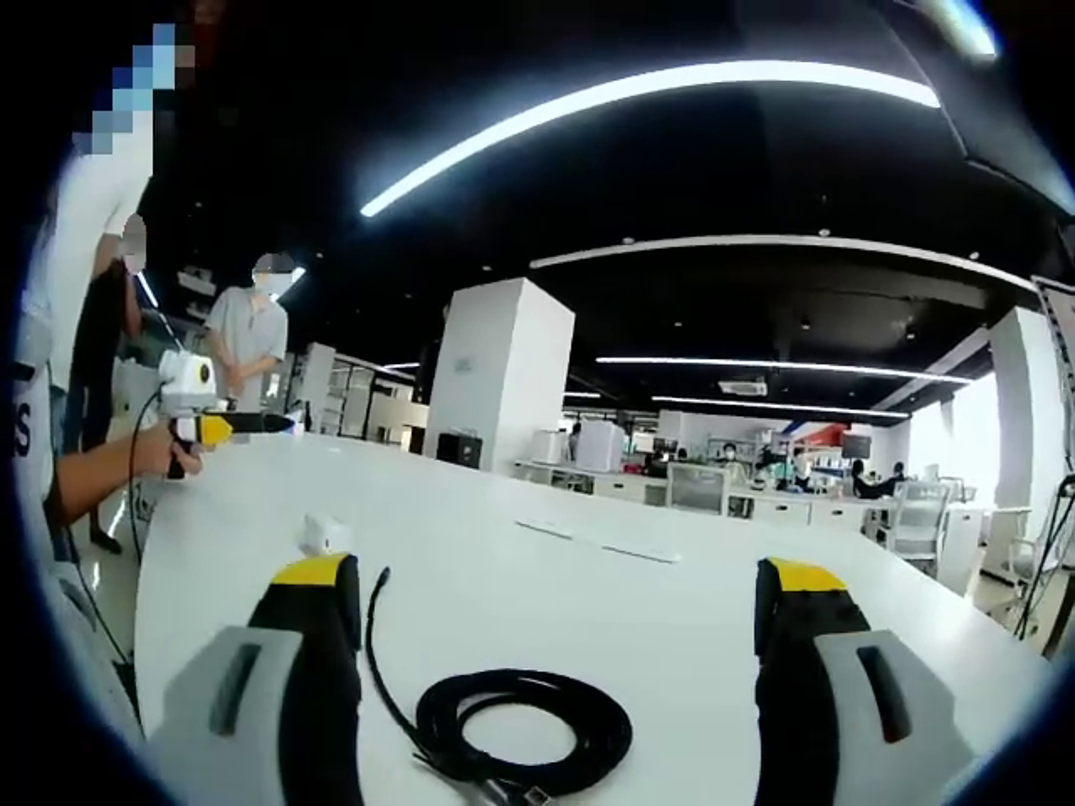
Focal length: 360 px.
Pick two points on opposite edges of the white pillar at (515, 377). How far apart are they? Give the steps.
True size ≈ 141.5 cm
Edges: (439, 362), (564, 387)
Size in the image = √((564 - 439)² + (387 - 362)²) = 127 px
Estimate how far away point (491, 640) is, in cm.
21.0
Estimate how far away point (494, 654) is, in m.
0.19
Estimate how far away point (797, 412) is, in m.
5.31
